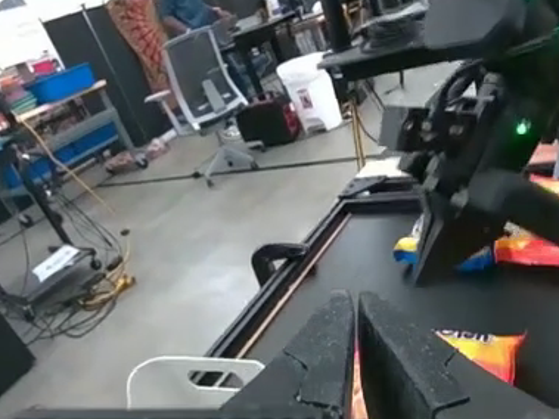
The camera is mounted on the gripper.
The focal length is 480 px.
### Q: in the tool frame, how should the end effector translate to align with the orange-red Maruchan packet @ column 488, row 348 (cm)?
12.3 centimeters right and 15.2 centimeters down

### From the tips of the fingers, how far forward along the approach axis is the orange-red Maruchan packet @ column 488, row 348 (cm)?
20.9 centimeters

